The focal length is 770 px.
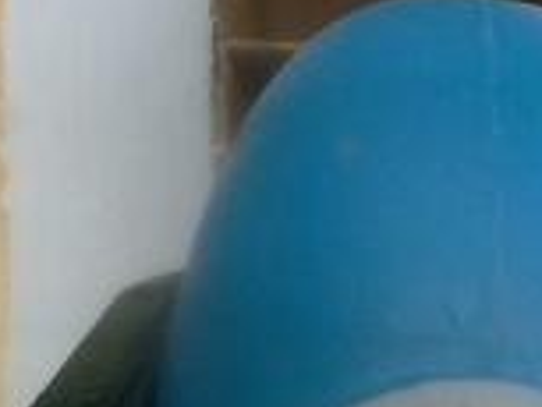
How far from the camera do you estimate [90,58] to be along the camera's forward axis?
38.8 centimetres

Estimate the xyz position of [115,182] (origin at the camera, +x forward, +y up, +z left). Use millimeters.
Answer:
(388, 9, 75)

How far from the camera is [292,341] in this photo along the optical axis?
6.7 cm

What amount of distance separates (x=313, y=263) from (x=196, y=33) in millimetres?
327

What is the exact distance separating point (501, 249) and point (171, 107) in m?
0.329

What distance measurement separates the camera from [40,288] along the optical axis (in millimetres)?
395

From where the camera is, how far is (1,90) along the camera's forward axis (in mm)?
398

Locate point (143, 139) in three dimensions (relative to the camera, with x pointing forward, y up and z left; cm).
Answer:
(38.6, 3.0, 6.1)

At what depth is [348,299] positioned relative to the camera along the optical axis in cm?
6.6

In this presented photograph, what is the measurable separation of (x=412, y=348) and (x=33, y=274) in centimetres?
35.7

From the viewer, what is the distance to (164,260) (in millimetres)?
386

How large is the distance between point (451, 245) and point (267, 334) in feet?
0.059

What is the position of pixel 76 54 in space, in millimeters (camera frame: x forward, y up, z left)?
(389, 71, 93)

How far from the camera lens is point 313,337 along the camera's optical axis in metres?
0.066

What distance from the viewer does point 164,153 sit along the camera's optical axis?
38.5 cm

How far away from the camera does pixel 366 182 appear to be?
0.070m

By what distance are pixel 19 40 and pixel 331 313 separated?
0.360 m
